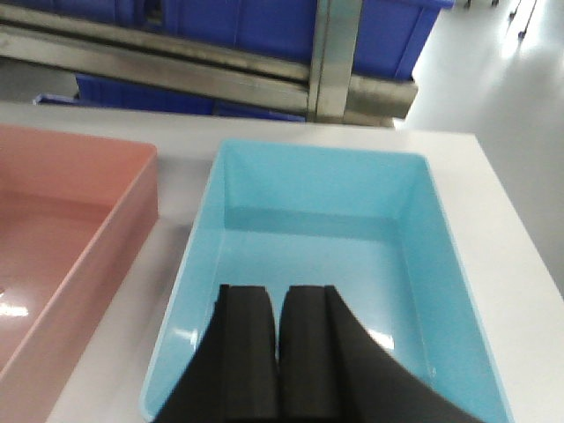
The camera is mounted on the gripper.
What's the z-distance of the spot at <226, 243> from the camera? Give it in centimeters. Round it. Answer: 51 cm from the camera.
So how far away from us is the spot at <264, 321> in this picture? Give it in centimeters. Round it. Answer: The depth is 10 cm.
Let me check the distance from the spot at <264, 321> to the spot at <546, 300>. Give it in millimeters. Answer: approx 485 mm
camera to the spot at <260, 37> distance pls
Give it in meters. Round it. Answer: The spot at <260, 37> sits about 0.76 m away.
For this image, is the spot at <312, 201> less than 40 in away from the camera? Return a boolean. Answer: True
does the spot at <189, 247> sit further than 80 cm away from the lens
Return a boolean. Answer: False
